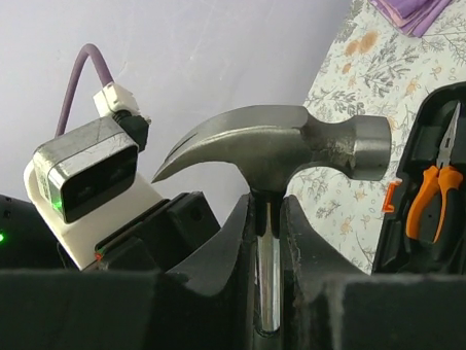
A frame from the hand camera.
* **the pliers L/R of the fingertips:** right
* **finger-to-hammer gap (centimetres):** 3.1
